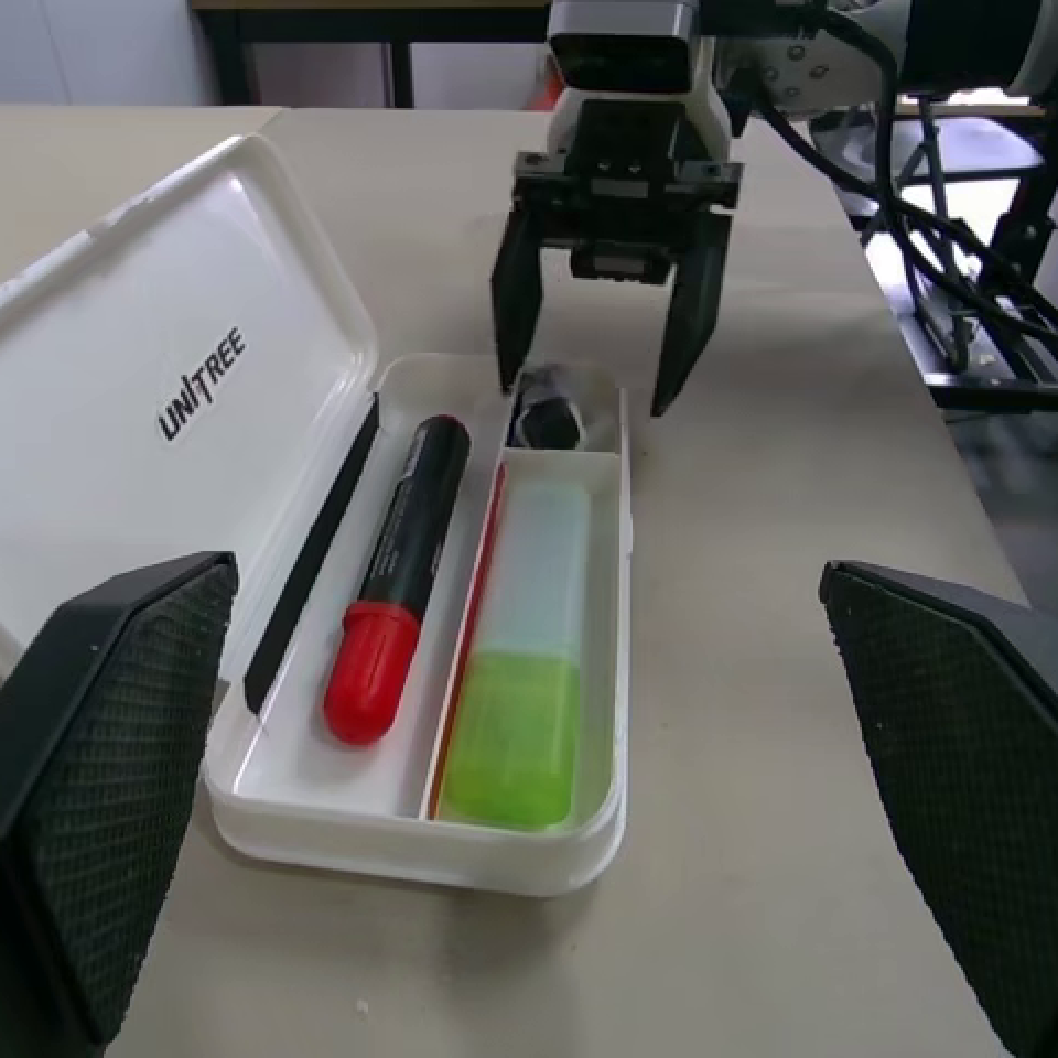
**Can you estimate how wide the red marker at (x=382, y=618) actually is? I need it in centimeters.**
1.6 cm

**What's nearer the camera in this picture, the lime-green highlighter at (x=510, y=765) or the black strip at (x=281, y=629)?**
the lime-green highlighter

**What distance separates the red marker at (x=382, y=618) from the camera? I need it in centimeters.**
20.5 cm

